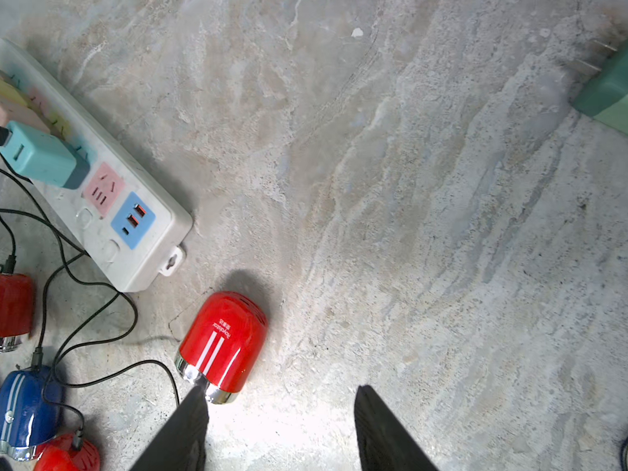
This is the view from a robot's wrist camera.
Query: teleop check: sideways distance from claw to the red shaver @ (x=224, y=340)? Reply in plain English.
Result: Maybe 3.8 cm to the left.
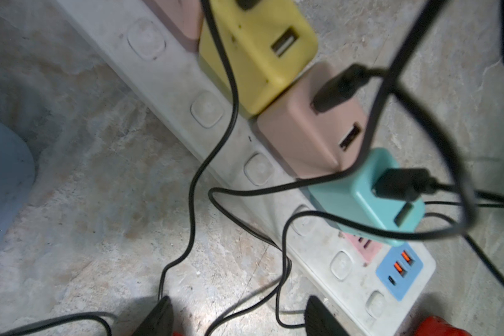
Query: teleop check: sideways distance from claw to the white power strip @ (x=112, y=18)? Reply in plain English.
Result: Maybe 6.2 cm to the left.
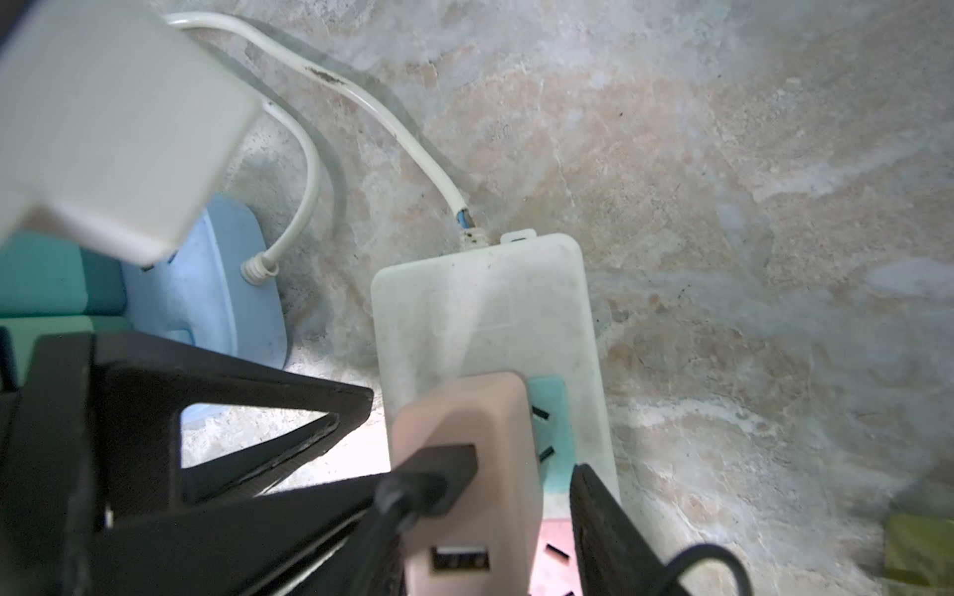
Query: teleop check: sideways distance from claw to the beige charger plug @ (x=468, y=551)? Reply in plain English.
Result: Maybe 0.4 cm to the left.
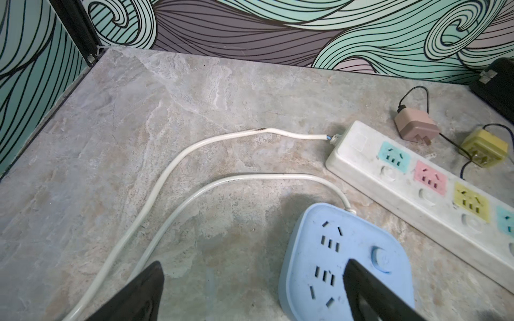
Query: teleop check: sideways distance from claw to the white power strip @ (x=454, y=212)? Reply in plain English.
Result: Maybe 20.8 cm to the right.
